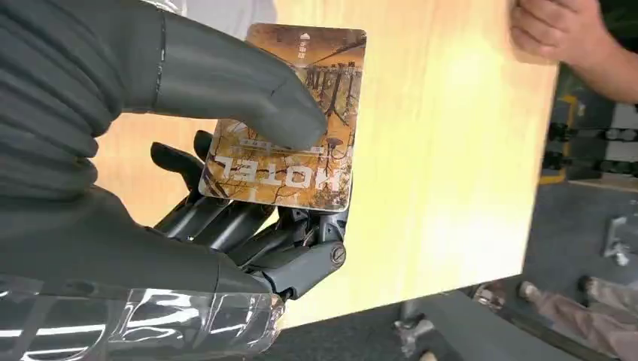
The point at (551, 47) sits 40.9 centimetres from the camera.
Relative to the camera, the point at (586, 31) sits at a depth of 40.0 centimetres.
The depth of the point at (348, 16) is 30.0 centimetres.
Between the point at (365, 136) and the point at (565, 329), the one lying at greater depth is the point at (565, 329).
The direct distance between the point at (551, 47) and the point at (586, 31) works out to 4.1 centimetres.
